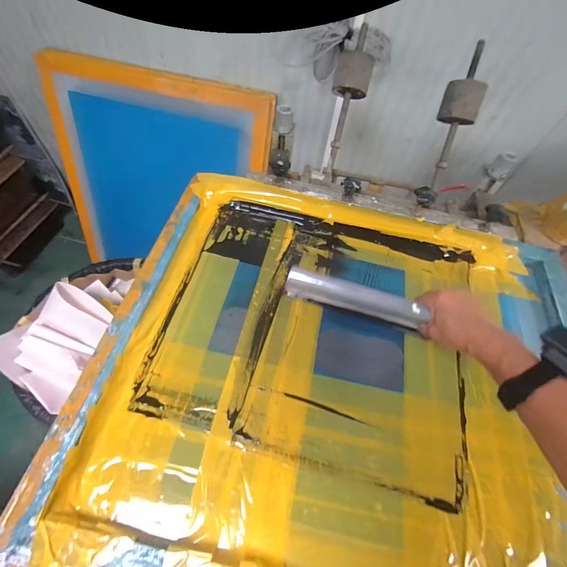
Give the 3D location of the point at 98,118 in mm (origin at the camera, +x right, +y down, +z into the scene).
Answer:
(-690, -616, 1151)

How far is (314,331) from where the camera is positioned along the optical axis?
1.876ft

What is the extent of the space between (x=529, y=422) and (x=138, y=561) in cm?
47.7

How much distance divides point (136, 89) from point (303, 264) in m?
0.95

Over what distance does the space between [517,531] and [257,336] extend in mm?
470

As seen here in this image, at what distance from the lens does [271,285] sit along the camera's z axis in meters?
0.62

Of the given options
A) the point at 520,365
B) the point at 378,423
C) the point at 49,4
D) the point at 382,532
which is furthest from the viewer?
the point at 49,4

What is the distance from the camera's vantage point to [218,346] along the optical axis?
540mm

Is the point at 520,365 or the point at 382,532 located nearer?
the point at 520,365

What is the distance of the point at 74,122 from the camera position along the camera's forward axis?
115.8cm

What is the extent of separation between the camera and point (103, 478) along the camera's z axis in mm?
431

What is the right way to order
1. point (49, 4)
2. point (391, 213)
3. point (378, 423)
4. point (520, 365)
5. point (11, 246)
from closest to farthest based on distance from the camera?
1. point (520, 365)
2. point (378, 423)
3. point (391, 213)
4. point (49, 4)
5. point (11, 246)

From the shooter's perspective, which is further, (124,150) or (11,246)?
(11,246)

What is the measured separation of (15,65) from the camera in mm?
1162

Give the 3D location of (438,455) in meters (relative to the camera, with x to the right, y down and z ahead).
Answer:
(0.242, 0.268, 0.482)

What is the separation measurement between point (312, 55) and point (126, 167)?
0.84m

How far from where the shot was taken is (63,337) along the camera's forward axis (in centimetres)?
81.6

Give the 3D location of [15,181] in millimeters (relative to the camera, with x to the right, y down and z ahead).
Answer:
(-1255, -478, 1444)

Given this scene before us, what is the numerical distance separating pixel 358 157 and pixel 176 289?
87.4cm

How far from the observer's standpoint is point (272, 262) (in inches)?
25.44

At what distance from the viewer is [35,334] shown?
0.78 metres

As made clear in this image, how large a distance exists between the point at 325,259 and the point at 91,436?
50.5 cm

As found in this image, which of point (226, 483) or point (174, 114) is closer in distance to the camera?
point (226, 483)
